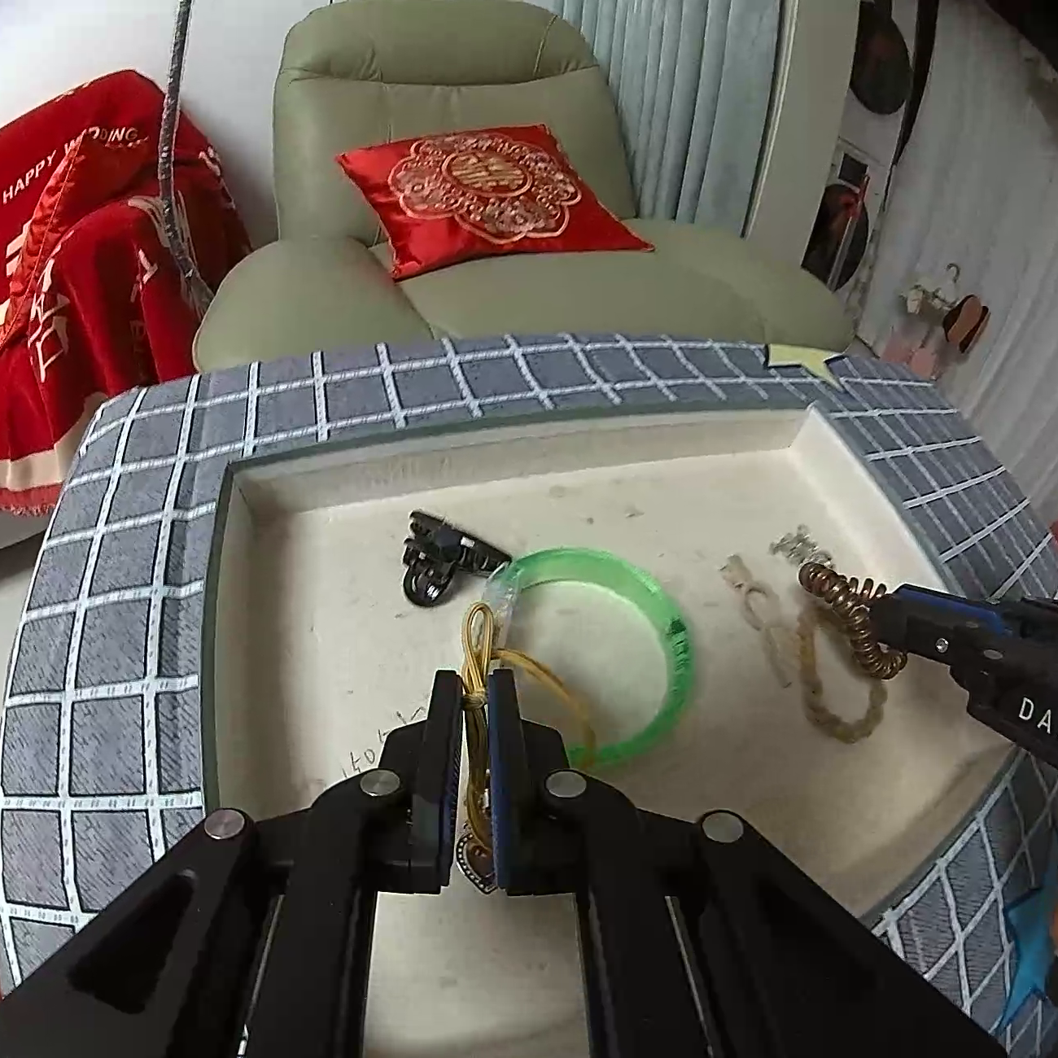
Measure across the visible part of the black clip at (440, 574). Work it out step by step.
Physical size ≈ 3.0 cm
Endpoints: (423, 607), (464, 530)
Apparent size = √((464 − 423)² + (607 − 530)²) = 87 px
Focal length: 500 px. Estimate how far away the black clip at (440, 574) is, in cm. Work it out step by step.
Depth = focal length × physical size ÷ apparent size = 500 × 3.0 ÷ 87 = 17.2 cm
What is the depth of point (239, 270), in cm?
51.7
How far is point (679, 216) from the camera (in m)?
0.899
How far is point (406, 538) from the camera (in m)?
0.191
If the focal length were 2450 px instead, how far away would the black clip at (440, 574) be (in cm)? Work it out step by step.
Depth = focal length × physical size ÷ apparent size = 2450 × 3.0 ÷ 87 = 84.5 cm
